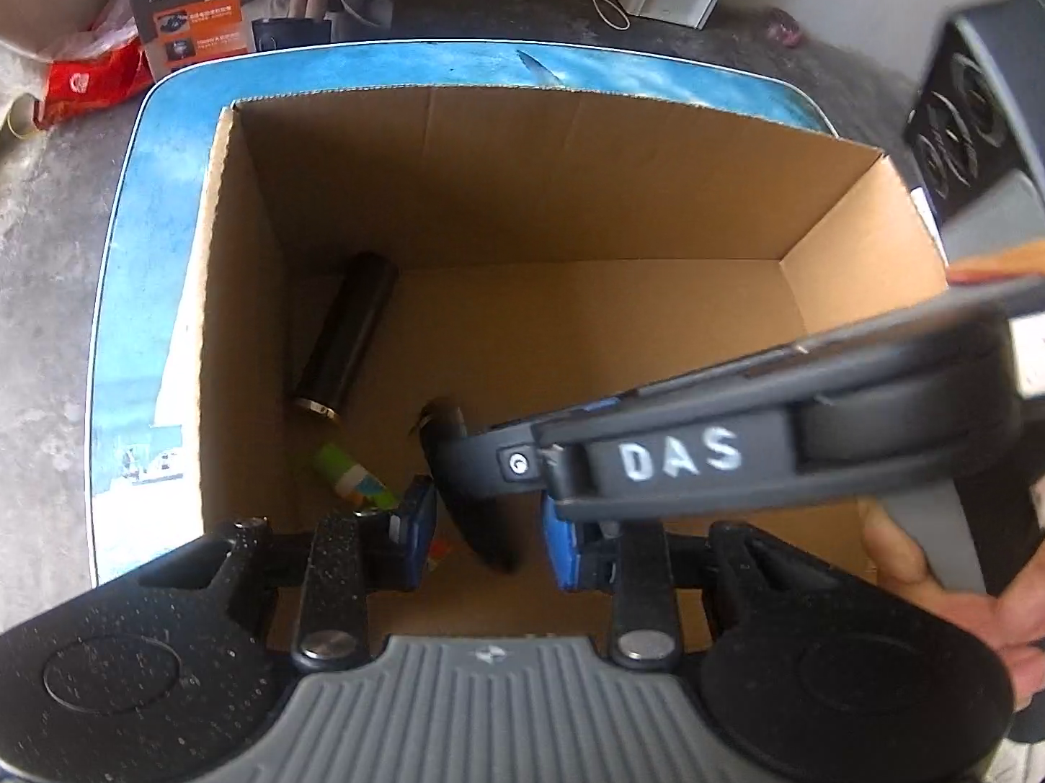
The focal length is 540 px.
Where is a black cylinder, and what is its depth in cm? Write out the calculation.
Position in the image: (370, 275)
Edges: (324, 324), (369, 342)
Span in pixels = √((369 - 324)² + (342 - 324)²) = 48 px
Actual span ≈ 2.2 cm
Distance from the camera = focal length · actual span / span in pixels = 540 · 2.2 / 48 = 24.8 cm
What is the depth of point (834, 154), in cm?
22.1
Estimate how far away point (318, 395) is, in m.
0.21
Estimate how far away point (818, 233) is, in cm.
28.1
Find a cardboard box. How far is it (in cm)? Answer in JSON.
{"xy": [582, 246], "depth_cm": 27.8}
